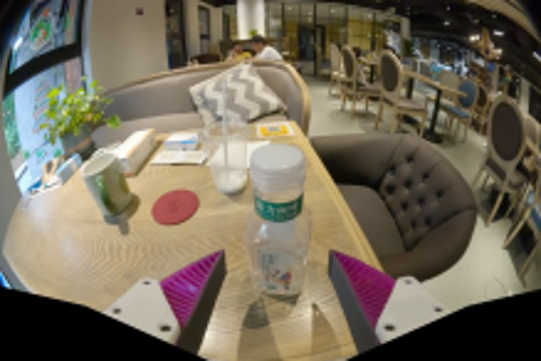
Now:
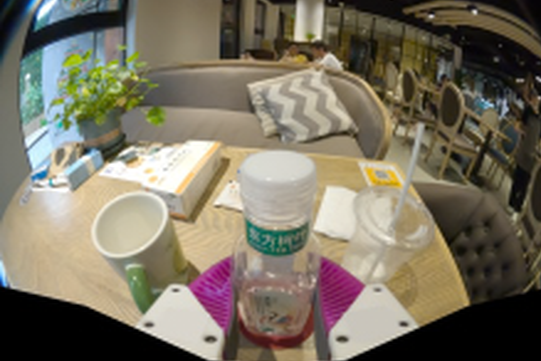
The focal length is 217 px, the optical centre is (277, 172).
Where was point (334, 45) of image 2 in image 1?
[279, 37]
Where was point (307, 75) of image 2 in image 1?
[237, 70]
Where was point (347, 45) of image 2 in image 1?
[294, 35]
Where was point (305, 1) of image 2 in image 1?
[245, 0]
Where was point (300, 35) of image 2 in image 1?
[243, 34]
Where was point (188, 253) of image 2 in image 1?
[133, 189]
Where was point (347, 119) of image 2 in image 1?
[274, 101]
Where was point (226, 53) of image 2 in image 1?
[175, 63]
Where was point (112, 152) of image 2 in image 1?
[87, 154]
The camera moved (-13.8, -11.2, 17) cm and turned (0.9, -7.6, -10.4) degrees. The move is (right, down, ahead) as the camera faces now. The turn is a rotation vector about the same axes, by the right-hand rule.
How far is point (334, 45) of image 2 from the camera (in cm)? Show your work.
Same point in image 1: (279, 37)
Lens distortion: too large to triangulate
Depth ≈ 504.3 cm
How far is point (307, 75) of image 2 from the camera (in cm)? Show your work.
Same point in image 1: (237, 70)
Lens distortion: too large to triangulate
Depth ≈ 113.5 cm
